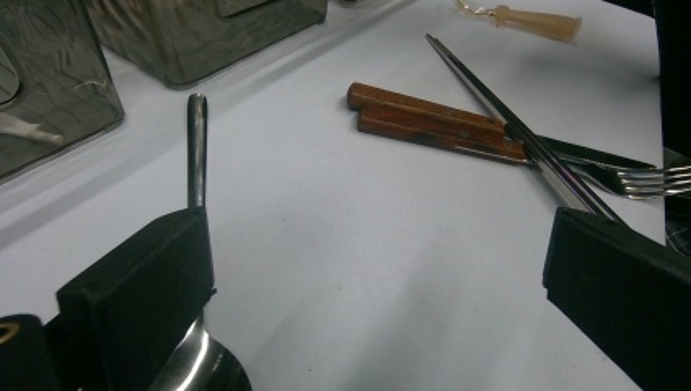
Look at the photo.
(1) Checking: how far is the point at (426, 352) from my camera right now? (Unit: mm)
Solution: 130
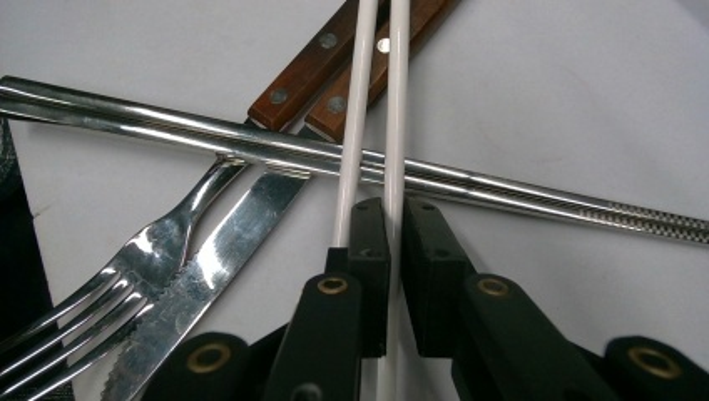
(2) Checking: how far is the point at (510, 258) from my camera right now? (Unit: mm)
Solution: 107
